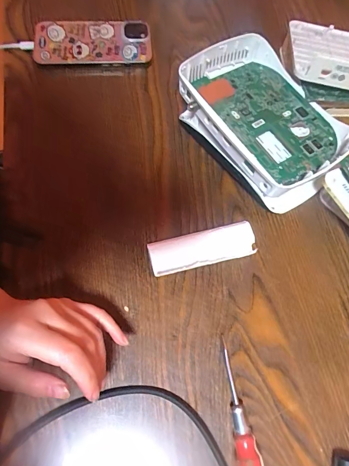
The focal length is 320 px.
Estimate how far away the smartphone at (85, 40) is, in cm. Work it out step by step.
Opposite edges: (34, 43), (151, 43)
Actual size across the line of sight ≈ 15.3 cm
Size in pixels = 151 - 34 = 117 px
Distance from the camera = focal length * actual size / size in pixels = 320 * 15.3 / 117 = 41.8 cm
